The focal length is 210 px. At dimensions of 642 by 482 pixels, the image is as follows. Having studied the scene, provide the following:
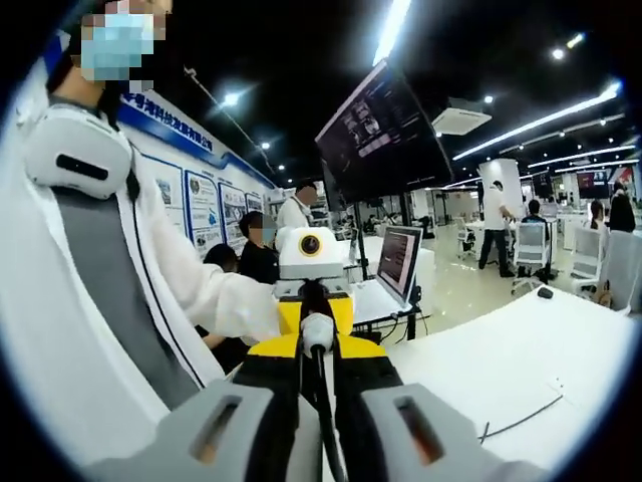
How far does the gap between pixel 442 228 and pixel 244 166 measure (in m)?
5.12

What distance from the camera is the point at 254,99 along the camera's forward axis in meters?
2.14

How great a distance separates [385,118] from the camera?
482mm

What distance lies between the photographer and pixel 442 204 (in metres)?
5.07

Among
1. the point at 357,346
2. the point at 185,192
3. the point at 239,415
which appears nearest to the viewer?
the point at 239,415

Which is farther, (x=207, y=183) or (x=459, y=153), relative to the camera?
(x=459, y=153)

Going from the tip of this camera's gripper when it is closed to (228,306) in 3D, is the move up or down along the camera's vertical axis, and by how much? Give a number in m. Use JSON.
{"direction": "down", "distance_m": 0.047}

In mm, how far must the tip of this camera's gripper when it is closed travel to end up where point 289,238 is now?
151

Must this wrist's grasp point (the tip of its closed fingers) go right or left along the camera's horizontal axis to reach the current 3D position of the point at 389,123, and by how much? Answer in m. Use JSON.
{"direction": "right", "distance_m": 0.179}

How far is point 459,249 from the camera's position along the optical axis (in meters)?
4.00

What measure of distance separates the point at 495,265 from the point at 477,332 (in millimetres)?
3736

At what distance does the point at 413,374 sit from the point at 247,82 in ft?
9.05

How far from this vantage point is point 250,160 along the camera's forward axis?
337.7 centimetres

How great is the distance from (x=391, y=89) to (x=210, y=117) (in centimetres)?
254.1

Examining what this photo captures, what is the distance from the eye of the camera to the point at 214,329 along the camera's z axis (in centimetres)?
32.8

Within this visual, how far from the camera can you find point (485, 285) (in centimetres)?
240.9

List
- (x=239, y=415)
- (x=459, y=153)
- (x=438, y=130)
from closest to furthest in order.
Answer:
1. (x=239, y=415)
2. (x=438, y=130)
3. (x=459, y=153)

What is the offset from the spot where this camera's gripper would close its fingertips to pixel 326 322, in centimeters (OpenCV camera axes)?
(-0.1, -1.1, 0.1)

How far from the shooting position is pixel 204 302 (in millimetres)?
309

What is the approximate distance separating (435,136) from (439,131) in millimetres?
3281

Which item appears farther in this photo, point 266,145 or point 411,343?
point 266,145

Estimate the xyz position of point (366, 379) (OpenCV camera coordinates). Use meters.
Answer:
(0.017, 0.051, 0.065)

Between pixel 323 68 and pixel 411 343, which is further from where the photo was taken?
pixel 323 68

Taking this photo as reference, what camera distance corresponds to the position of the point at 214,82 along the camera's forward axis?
5.278 feet

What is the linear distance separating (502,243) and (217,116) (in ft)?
15.07

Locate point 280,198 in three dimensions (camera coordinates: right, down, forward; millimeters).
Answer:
(-898, -968, 4539)

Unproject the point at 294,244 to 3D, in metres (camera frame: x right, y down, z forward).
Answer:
(-0.032, 0.003, 0.252)
